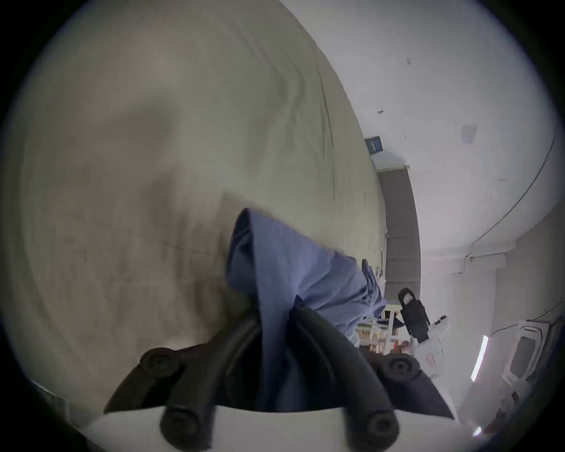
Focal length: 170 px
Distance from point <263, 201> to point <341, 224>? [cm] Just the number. 19
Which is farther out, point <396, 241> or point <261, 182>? point <396, 241>
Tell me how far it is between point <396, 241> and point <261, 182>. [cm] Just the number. 125
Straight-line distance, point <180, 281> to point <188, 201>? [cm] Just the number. 4
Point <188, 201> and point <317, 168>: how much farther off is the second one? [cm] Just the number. 13
